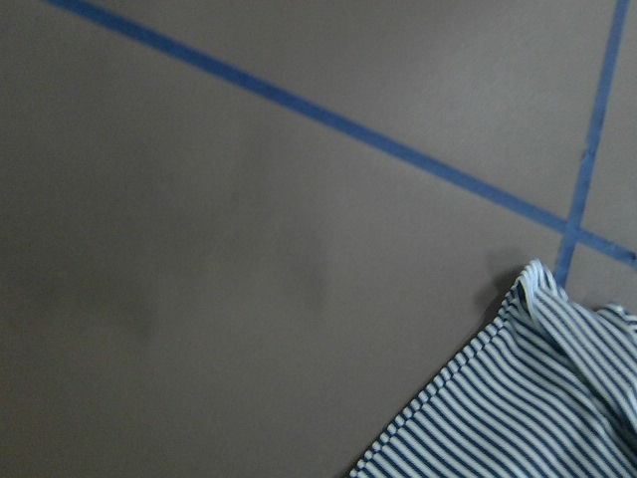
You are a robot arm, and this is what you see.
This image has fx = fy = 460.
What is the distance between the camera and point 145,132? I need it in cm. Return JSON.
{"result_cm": 24.5}
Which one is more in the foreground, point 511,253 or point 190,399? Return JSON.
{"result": "point 190,399"}
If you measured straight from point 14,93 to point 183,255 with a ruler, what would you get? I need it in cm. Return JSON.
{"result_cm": 11.8}
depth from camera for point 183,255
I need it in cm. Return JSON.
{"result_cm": 24.0}
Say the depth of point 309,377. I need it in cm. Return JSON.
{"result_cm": 24.6}
